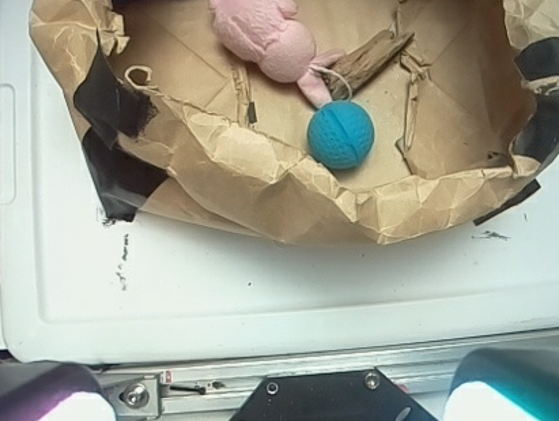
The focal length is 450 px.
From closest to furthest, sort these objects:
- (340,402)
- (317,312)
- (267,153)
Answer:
(267,153), (340,402), (317,312)

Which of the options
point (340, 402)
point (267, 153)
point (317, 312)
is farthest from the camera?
point (317, 312)

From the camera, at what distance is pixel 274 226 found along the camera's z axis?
0.656 feet

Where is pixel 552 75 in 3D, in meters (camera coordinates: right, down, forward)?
(0.120, -0.059, 0.196)

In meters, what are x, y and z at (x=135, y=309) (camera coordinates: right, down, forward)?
(-0.092, 0.063, 0.282)

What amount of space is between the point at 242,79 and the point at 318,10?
7.4 centimetres

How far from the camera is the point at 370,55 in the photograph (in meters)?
0.290

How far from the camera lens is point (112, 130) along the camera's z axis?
20.1 centimetres

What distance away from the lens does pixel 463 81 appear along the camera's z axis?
0.303m

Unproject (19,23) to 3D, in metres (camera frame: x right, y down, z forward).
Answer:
(-0.183, -0.132, 0.305)

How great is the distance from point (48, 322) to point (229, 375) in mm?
123

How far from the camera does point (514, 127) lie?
27.8cm

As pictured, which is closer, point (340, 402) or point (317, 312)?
point (340, 402)

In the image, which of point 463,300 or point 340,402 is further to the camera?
point 463,300

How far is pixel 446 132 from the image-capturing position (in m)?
0.299

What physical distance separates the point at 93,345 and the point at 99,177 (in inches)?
4.21

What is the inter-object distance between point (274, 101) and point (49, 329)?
0.209 m

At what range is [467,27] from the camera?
1.006 ft

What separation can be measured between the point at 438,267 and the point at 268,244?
0.110 meters

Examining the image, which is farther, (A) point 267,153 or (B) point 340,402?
(B) point 340,402

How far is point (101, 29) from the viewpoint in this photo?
0.691 feet

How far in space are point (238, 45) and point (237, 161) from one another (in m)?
0.124

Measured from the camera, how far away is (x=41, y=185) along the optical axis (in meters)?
0.291
